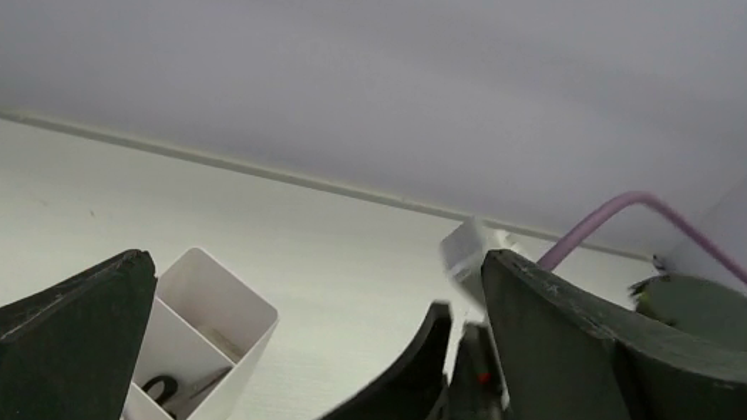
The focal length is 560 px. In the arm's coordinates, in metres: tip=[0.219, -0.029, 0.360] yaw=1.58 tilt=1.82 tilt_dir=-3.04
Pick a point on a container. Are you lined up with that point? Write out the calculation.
Container: at (209, 369)
Where the gripper would land, going straight down: below the picture
Gap right in the picture ≈ -0.001 m
Gap up in the picture ≈ 0.148 m
Picture right, in the arm's axes = (cos(yaw), sin(yaw)) = (cos(1.58), sin(1.58)) = (-0.009, 1.000)
Picture up, in the arm's axes = (-sin(yaw), cos(yaw)) = (-1.000, -0.009)
Move = gap right · picture right + gap up · picture up = -0.001 · (-0.009, 1.000) + 0.148 · (-1.000, -0.009) = (-0.148, -0.002) m
New position = tip + move = (0.219, -0.029) + (-0.148, -0.002) = (0.071, -0.031) m
Distance to move = √((-0.148)² + (-0.002)²) = 0.148 m
Lined up (within 0.02 m)? 0.148 ≥ 0.02, so no
